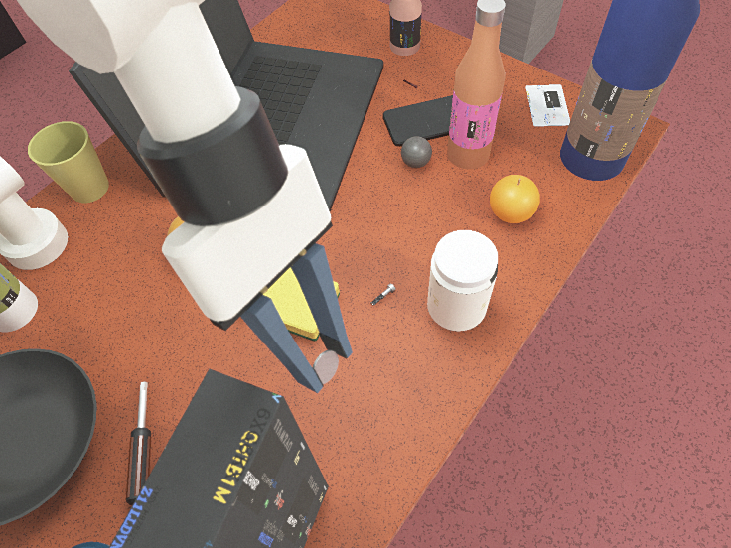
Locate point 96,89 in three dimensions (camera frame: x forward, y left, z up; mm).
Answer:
(650, 302, 207)

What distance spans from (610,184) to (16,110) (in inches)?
81.44

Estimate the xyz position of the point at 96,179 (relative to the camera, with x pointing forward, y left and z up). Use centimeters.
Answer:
(77.9, 36.3, 12.8)

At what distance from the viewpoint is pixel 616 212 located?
1699 millimetres

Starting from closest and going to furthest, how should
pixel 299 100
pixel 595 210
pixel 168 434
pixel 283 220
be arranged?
1. pixel 283 220
2. pixel 168 434
3. pixel 595 210
4. pixel 299 100

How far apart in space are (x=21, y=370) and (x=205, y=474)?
0.431 meters

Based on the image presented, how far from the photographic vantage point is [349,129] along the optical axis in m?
0.835

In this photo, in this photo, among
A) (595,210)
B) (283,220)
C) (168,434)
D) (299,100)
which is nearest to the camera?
(283,220)

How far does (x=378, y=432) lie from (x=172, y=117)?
0.445 metres

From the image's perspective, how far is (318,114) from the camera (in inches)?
33.61

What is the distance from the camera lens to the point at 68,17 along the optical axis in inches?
8.71

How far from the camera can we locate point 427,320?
0.683m

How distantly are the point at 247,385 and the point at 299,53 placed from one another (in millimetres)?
712

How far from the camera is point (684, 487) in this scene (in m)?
1.296

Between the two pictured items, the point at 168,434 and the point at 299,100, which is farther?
the point at 299,100

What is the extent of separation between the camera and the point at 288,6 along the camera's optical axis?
101.4 cm

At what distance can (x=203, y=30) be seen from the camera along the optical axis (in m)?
0.250

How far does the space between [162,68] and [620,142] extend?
2.068 feet

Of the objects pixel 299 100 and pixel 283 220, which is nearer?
pixel 283 220

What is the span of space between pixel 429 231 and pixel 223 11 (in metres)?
0.462

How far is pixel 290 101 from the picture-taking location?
0.869 m

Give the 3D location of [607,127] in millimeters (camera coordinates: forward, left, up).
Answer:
(701, -296, 179)
